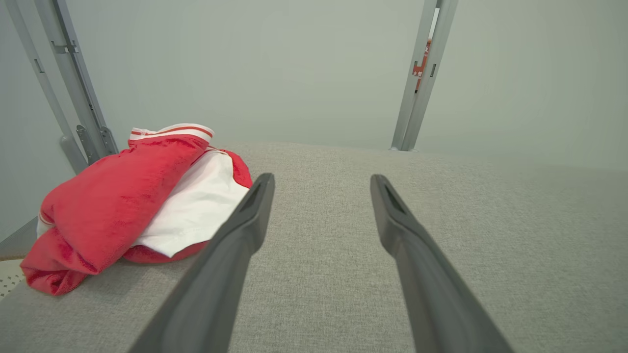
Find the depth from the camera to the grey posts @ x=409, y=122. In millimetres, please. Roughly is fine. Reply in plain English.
744mm from the camera.
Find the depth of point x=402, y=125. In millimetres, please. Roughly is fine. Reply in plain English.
750mm from the camera.
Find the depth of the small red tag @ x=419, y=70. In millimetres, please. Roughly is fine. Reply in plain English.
665mm from the camera.
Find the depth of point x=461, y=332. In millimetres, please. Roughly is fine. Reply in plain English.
50mm from the camera.
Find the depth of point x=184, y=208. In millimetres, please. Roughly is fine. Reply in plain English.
231mm from the camera.
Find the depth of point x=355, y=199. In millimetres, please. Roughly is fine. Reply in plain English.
315mm from the camera.
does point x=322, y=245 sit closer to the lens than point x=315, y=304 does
No
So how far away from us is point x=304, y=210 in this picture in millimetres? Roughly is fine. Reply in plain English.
The camera is 294mm from point x=304, y=210.
